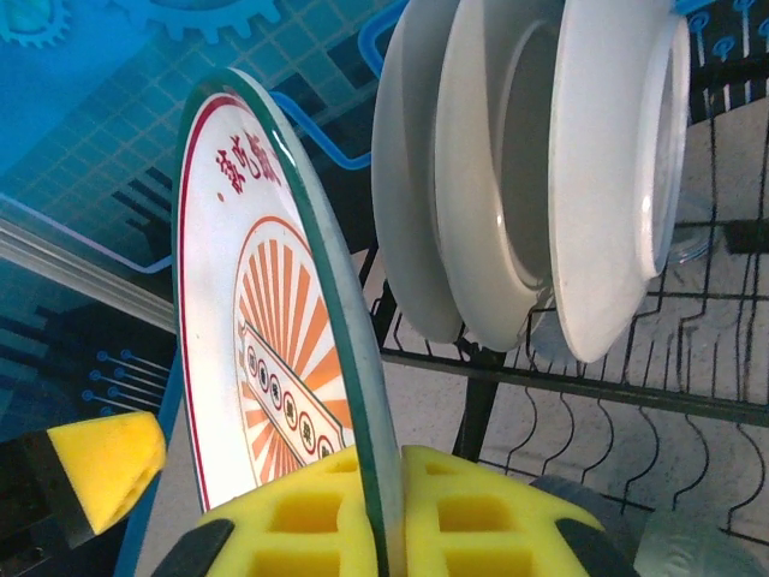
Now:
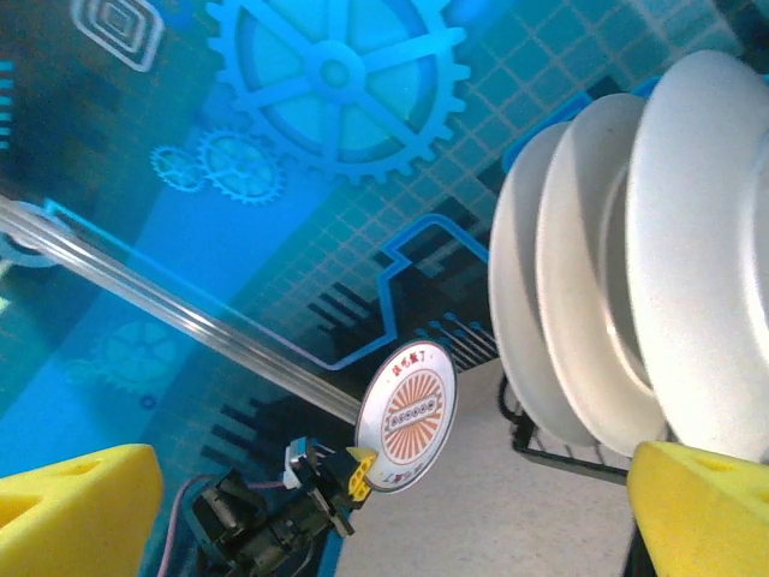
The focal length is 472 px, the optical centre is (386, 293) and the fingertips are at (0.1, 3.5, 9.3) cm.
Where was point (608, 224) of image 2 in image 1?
[509, 90]
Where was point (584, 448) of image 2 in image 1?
[445, 345]
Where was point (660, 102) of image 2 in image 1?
out of view
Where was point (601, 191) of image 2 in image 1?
[505, 52]
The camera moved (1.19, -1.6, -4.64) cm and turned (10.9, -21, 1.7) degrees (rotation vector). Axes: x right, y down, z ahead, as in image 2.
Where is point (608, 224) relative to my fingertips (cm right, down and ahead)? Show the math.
Match in image 1: (509, 90)
Lens distortion: small
With the camera's turn undone = (509, 90) rotated by (-10.9, 21, -1.7) degrees = (701, 158)
Disparity in x = 701 - 608 = 93 px
Pixels from centre = 701 - 386 = 315 px
Depth = (focal length * move right - pixels from centre * move ahead) / disparity = (472 * 1.19 - 315 * (-4.64)) / 93 = (561.68 - (-1461.6)) / 93 = 2023.28 / 93 = 21.8 cm
Right of the camera = (x - centre x) * depth / focal length = (608 - 386) * 21.8 / 472 = 10.3 cm
Down from the camera = (y - centre y) * depth / focal length = (224 - 293) * 21.8 / 472 = -3.2 cm
Offset = (right, down, depth) - fingertips = (10.3, -3.2, 21.8) - (0.1, 3.5, 9.3) = (10.2, -6.7, 12.5) cm
Between the fingers? no
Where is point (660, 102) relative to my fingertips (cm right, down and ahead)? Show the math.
Match in image 1: out of view, so can't triangulate
Depth ≈ 18.7 cm
Right of the camera ≈ 11.0 cm
Down from the camera ≈ -7.7 cm
Offset = (right, down, depth) - fingertips = (11.0, -7.7, 18.7) - (0.1, 3.5, 9.3) = (10.9, -11.2, 9.4) cm
Between the fingers? no
